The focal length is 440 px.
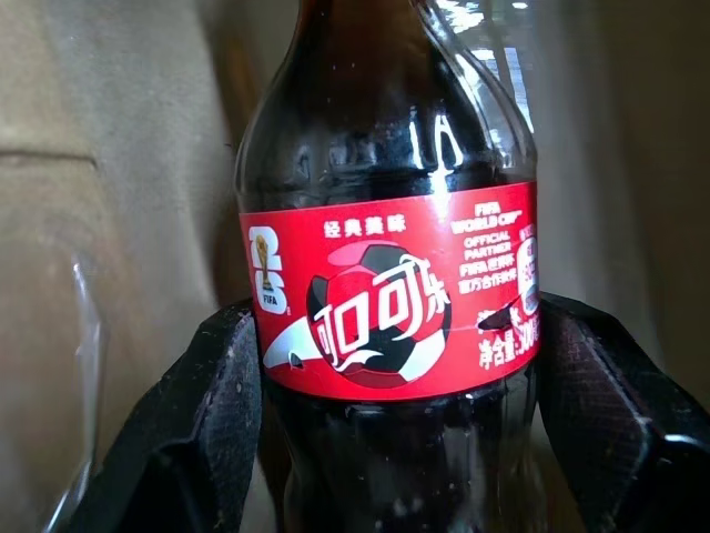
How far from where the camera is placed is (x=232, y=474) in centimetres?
6.9

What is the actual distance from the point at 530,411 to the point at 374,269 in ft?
0.14

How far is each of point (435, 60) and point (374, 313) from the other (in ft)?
0.14

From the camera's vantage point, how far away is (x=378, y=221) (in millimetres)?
68

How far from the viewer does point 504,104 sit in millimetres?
79

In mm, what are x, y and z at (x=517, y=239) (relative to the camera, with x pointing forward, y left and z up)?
(75, -29, 5)

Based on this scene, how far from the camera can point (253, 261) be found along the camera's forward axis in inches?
3.20

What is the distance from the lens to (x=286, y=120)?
78 mm

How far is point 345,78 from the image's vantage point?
74mm

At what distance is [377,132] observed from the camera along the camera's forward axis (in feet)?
0.23

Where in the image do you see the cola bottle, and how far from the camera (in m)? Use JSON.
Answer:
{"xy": [392, 278], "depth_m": 0.068}

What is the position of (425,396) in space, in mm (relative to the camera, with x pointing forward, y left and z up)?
(70, -12, -21)

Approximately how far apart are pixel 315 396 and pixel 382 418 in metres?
0.01

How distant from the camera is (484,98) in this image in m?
0.07
